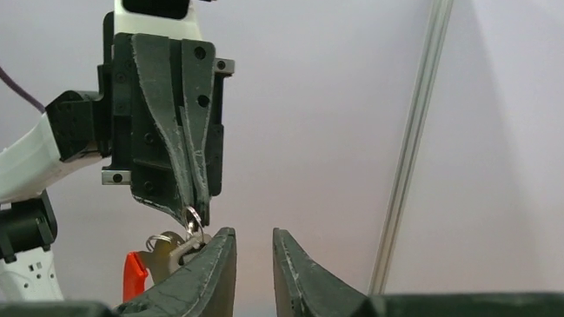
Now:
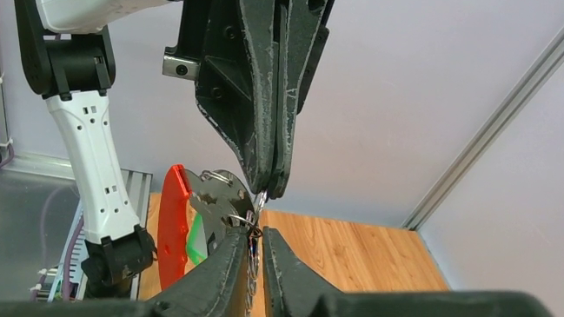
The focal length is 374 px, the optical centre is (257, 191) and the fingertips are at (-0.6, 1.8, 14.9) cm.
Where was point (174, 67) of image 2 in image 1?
[111, 176]
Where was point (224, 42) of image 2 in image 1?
[146, 145]
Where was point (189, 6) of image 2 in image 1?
[115, 130]
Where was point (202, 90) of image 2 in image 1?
[136, 187]
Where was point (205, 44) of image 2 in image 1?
[132, 151]
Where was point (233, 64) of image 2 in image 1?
[155, 159]
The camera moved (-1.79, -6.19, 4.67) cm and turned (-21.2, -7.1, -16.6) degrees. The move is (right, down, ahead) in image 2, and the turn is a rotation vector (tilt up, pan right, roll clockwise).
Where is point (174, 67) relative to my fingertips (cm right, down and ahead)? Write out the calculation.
In image 1: (111, 176)
Lens distortion: small
With the camera's turn undone = (111, 176) rotated by (21.2, 7.1, 16.6) degrees = (181, -5)
Disparity in y = -5 - 67 = -72 px
Pixels from centre = -5 - 191 = -196 px
Depth = (focal length * move down - pixels from centre * move ahead) / disparity = (374 * (-6.19) - (-196) * 4.67) / (-72) = (-2315.06 - (-915.32)) / (-72) = -1399.74 / (-72) = 19.4 cm
Right of the camera = (x - centre x) * depth / focal length = (174 - 257) * 19.4 / 374 = -4.3 cm
Down from the camera = (y - centre y) * depth / focal length = (67 - 191) * 19.4 / 374 = -6.4 cm
From the fingertips = (right, down, depth) - fingertips = (-4.3, -6.4, 19.4) - (-0.6, 1.8, 14.9) = (-3.7, -8.2, 4.5) cm
Is that point where the fingertips would close? no
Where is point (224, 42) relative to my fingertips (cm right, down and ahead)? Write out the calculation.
In image 1: (146, 145)
Lens distortion: small
With the camera's turn undone = (146, 145) rotated by (21.2, 7.1, 16.6) degrees = (224, -32)
Disparity in y = -32 - 42 = -74 px
Pixels from centre = -32 - 191 = -223 px
Depth = (focal length * move down - pixels from centre * move ahead) / disparity = (374 * (-6.19) - (-223) * 4.67) / (-74) = (-2315.06 - (-1041.41)) / (-74) = -1273.65 / (-74) = 17.2 cm
Right of the camera = (x - centre x) * depth / focal length = (224 - 257) * 17.2 / 374 = -1.5 cm
Down from the camera = (y - centre y) * depth / focal length = (42 - 191) * 17.2 / 374 = -6.9 cm
From the fingertips = (right, down, depth) - fingertips = (-1.5, -6.9, 17.2) - (-0.6, 1.8, 14.9) = (-0.9, -8.7, 2.3) cm
Is that point where the fingertips would close? no
